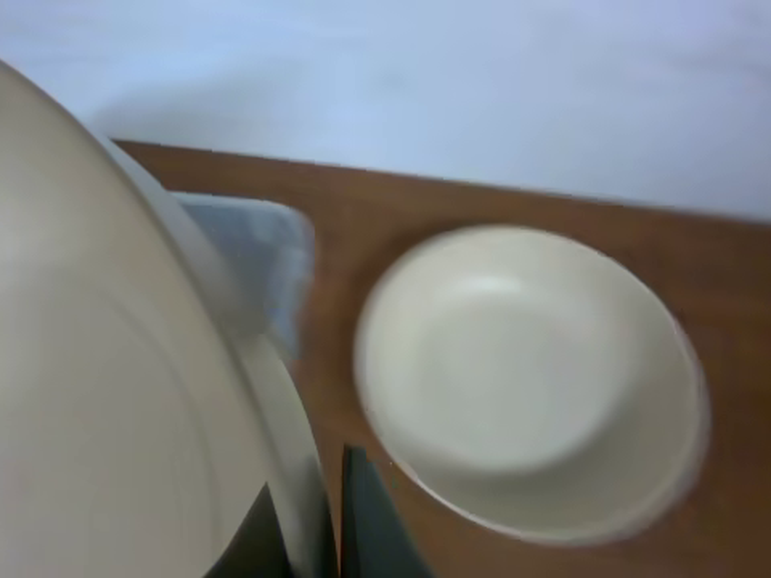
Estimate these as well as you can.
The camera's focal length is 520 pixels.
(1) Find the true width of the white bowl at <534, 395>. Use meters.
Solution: About 0.235 m.
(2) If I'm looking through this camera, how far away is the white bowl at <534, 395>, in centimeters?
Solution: About 36.0 cm.
